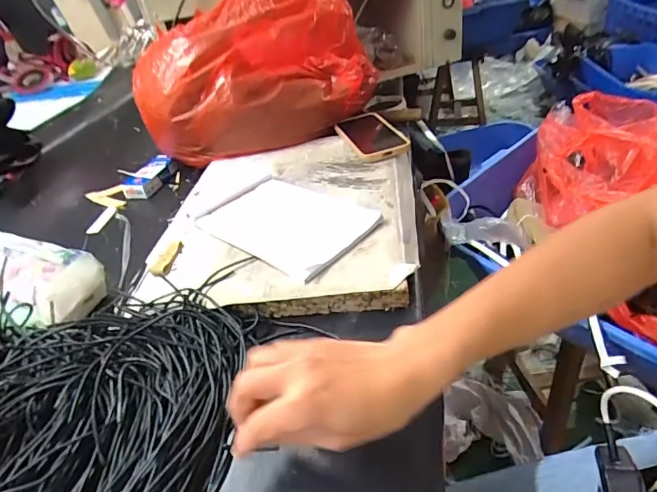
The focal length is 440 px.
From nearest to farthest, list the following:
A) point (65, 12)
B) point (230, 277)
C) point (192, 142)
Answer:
point (230, 277)
point (192, 142)
point (65, 12)

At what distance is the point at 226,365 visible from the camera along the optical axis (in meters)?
0.38

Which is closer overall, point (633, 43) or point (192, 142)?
point (192, 142)

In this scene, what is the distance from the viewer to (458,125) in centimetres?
194.2

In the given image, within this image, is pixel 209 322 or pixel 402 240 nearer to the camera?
pixel 209 322

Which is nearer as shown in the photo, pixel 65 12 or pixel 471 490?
pixel 471 490

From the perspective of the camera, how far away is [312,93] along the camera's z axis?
70.8cm

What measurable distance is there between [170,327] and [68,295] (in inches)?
5.16

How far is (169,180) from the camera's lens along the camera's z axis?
775 mm

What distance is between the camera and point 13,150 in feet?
2.52

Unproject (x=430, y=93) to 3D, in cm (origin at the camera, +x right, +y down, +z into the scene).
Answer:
(60.3, -90.0, 258.0)

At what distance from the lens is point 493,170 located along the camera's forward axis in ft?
2.59

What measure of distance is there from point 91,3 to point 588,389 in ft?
5.75

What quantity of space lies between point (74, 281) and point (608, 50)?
233.3cm

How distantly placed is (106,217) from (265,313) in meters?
0.38

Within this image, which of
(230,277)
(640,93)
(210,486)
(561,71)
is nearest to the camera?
(210,486)

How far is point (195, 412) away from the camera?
345mm

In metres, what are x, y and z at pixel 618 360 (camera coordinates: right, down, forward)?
(0.327, 0.129, 0.480)

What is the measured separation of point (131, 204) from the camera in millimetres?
723

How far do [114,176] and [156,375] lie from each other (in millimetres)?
548

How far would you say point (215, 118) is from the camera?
68.8cm

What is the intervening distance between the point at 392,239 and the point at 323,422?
0.25 meters

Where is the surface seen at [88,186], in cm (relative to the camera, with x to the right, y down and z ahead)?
(-40.8, -10.2, 78.1)
